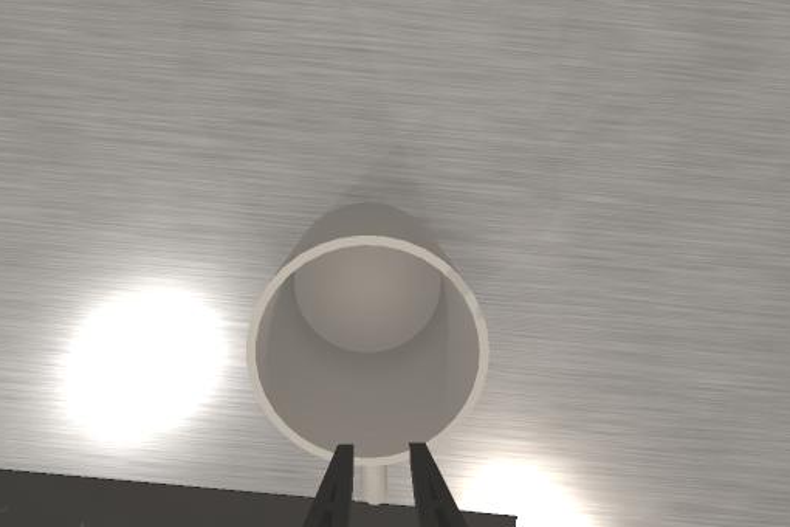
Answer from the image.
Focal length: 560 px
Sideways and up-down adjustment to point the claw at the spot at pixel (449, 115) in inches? right: 1.3in and up: 3.4in
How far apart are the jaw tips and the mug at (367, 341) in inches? 5.6in
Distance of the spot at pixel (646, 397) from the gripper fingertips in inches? 8.2in
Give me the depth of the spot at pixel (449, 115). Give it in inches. 10.3in
